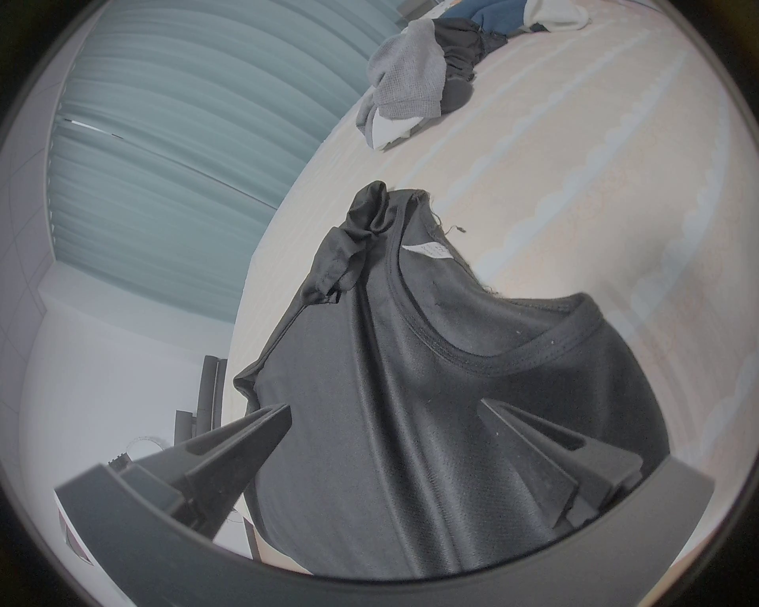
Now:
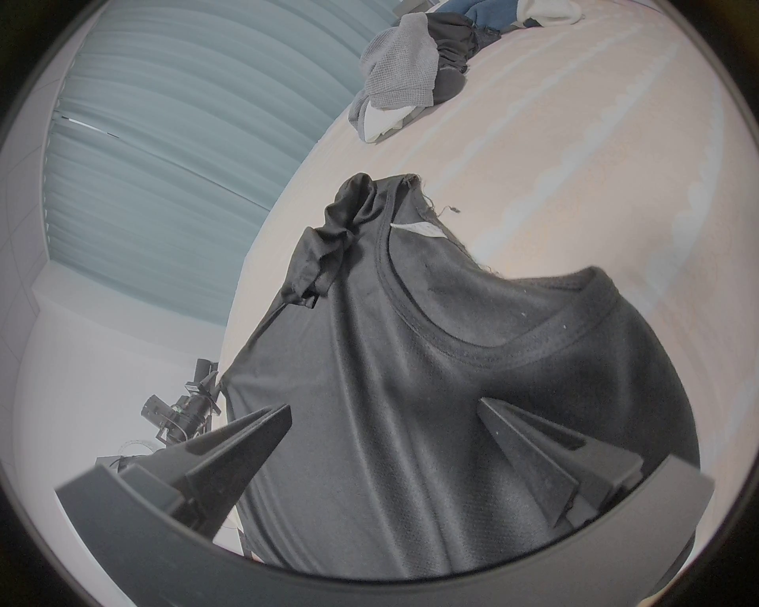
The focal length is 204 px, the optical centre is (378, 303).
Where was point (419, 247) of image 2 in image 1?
[427, 265]
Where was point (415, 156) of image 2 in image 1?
[423, 169]
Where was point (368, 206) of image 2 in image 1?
[380, 219]
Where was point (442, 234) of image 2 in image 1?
[449, 254]
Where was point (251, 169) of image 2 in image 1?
[257, 169]
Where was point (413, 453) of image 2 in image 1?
[421, 446]
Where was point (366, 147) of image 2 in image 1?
[374, 153]
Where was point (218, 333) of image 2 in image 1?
[227, 330]
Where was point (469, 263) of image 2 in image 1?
[473, 284]
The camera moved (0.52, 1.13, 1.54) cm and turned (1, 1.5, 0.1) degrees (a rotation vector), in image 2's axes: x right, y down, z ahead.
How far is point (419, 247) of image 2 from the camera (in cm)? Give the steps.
Same point in image 1: (427, 265)
Lens distortion: small
With the camera's turn undone = (427, 265) rotated by (-1, -1.5, -0.1) degrees = (421, 269)
Disparity in y = 269 - 247 = 22 px
Pixels from centre = 269 - 303 = -34 px
Depth = (focal length × move down - pixels from centre × move ahead) / disparity = (204 × 1.13 - (-34) × 1.54) / 22 = (230.52 - (-52.36)) / 22 = 282.88 / 22 = 12.9 cm
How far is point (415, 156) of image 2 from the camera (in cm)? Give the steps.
Same point in image 1: (423, 169)
Lens distortion: too large to triangulate
Depth ≈ 18.2 cm
